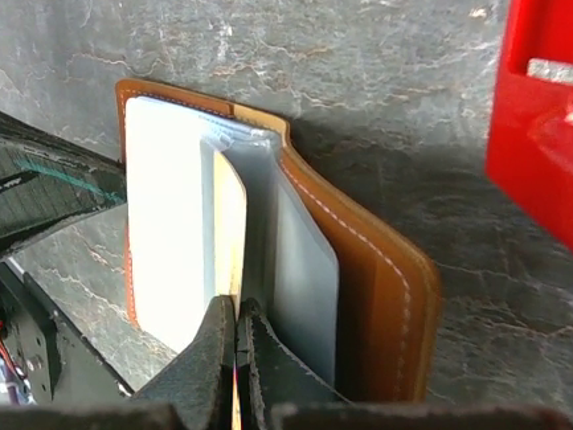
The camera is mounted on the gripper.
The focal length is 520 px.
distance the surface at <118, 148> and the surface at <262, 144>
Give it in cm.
8.8

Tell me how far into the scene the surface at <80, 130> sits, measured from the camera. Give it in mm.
226

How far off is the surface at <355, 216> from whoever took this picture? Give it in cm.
12.1

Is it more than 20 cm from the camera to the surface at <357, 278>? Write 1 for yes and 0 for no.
0

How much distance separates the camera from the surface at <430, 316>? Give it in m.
0.110

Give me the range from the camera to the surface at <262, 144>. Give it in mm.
143

